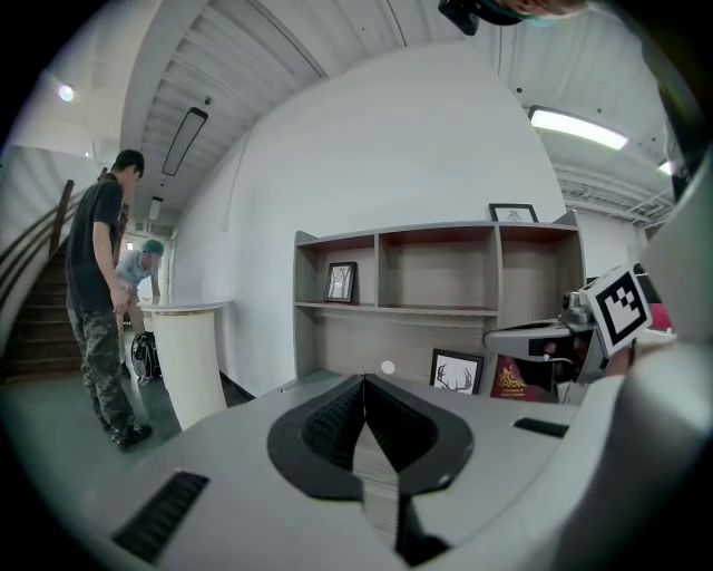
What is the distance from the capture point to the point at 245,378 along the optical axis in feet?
3.173

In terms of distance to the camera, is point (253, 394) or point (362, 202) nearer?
point (362, 202)

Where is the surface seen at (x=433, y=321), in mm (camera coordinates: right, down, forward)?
(233, 104, 494)

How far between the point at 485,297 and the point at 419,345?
0.819 ft

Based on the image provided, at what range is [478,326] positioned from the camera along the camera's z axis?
1.424 ft

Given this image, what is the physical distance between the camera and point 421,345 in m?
0.511

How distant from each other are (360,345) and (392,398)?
1.795ft

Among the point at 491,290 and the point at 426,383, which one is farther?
the point at 426,383

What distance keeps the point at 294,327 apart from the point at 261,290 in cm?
45.6

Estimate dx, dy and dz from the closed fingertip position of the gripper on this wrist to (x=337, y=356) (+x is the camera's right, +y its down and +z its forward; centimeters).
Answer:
(-9.6, 22.0, 53.6)

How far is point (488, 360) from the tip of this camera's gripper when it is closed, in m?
0.441

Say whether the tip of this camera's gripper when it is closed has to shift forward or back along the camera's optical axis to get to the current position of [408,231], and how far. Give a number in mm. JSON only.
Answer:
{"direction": "forward", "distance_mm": 308}

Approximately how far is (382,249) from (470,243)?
277 millimetres

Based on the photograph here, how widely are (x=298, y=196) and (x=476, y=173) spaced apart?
2.584 feet

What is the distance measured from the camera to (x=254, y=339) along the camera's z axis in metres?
0.897

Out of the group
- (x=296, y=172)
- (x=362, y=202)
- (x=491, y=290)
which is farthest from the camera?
(x=296, y=172)

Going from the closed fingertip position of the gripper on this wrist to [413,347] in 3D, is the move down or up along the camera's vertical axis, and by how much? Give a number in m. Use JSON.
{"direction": "down", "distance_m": 0.140}

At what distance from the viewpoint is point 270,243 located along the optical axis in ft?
2.776

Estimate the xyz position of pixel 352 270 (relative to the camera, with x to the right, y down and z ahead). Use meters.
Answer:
(-0.023, -0.065, 0.604)

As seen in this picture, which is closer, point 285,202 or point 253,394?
point 285,202

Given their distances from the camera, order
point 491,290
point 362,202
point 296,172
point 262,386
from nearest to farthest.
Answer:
1. point 491,290
2. point 362,202
3. point 296,172
4. point 262,386

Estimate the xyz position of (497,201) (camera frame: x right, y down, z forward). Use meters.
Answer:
(0.441, -0.278, 0.411)

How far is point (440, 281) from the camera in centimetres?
49.3

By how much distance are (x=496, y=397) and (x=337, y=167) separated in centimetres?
104.3

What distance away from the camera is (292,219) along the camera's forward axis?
2.551 ft

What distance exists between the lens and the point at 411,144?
52.9 centimetres

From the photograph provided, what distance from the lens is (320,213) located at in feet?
2.298
